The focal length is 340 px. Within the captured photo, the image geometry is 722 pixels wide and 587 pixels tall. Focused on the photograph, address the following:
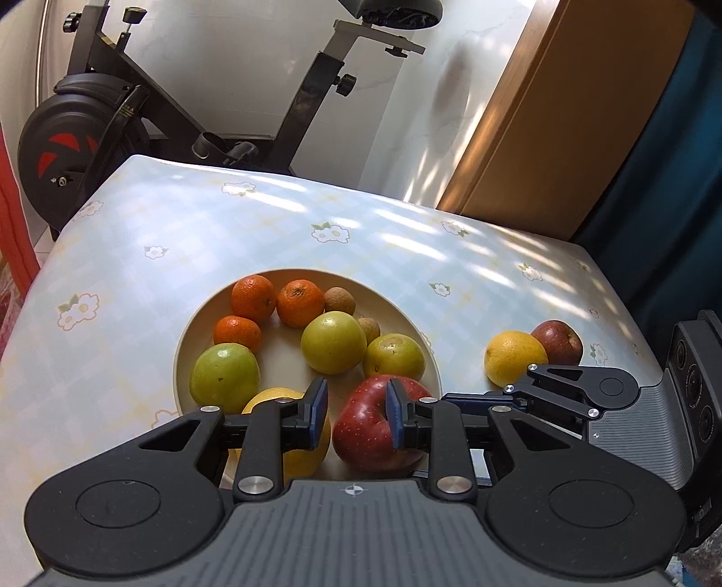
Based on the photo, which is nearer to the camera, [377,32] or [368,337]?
[368,337]

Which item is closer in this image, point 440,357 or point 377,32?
point 440,357

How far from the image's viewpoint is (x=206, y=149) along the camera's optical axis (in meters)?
0.509

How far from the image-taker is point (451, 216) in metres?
0.507

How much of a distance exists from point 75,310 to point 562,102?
684mm

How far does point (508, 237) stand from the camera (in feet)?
1.709

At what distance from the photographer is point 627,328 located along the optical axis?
46.8 cm

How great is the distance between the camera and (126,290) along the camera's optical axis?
9.80 inches

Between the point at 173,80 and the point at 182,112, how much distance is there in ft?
1.045

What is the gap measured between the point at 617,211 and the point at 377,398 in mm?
723

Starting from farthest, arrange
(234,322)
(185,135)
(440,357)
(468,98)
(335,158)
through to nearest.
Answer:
(335,158), (185,135), (468,98), (440,357), (234,322)

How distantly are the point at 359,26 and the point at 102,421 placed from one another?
77.0cm

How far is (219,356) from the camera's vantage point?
191 millimetres

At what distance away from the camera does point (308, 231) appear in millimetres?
372

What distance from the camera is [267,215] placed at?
14.61 inches

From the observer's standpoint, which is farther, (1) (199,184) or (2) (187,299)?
(1) (199,184)

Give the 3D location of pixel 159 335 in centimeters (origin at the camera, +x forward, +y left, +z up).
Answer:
(23.5, 15.8, -2.5)

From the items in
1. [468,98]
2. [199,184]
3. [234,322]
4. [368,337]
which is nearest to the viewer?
[234,322]

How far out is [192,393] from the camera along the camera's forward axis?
0.188 meters

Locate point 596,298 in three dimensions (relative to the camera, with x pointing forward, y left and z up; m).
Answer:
(0.494, -0.432, 0.011)

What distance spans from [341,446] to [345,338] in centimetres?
9.0

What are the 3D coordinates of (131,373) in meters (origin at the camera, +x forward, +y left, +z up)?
(0.207, 0.170, -0.051)

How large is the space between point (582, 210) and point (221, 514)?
766mm
